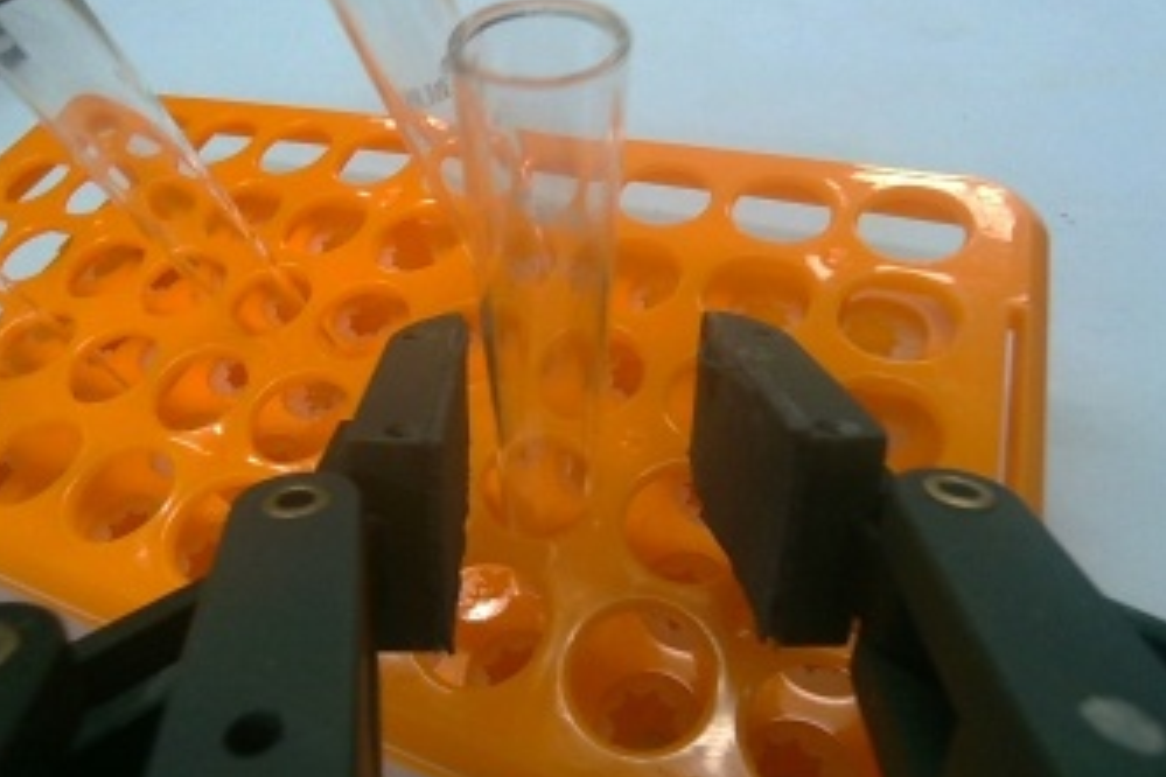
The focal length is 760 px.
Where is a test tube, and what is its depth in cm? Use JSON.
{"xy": [15, 8], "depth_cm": 9.2}
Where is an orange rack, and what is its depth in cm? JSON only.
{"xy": [57, 470], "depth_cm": 13.8}
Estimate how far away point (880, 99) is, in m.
0.231
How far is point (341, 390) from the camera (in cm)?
13.2
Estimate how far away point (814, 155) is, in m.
0.222
